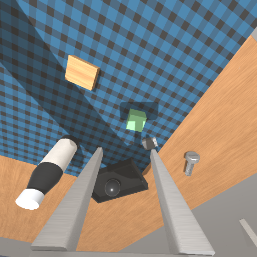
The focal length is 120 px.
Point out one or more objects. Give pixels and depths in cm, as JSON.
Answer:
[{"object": "block", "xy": [82, 72], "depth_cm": 19.1}, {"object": "plug", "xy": [149, 143], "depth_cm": 27.4}, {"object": "tray", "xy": [121, 176], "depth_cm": 34.6}, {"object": "ball", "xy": [112, 188], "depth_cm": 31.9}, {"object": "cube", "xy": [135, 120], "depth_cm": 22.3}, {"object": "bottle", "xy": [48, 172], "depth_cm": 19.2}]

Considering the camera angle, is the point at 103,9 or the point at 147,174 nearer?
the point at 103,9

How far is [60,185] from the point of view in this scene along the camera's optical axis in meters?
0.37

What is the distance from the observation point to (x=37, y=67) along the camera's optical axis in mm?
207

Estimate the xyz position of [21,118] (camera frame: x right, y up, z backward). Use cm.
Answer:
(-22.8, 2.1, -25.6)

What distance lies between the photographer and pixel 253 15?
173 millimetres

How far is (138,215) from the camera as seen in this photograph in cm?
47.0

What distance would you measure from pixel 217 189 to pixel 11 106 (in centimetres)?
58.9

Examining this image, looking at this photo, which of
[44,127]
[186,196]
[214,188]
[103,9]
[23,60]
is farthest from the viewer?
[186,196]

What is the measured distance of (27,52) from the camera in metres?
0.20

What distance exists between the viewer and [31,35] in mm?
184

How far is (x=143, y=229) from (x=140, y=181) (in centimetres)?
33.6

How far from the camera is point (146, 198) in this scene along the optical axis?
0.41 m

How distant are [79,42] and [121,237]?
771 mm

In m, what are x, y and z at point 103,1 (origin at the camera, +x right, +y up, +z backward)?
(-0.034, 0.175, -0.165)

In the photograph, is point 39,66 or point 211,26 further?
point 39,66

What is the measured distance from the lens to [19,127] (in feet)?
0.88

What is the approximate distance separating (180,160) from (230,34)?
0.872ft
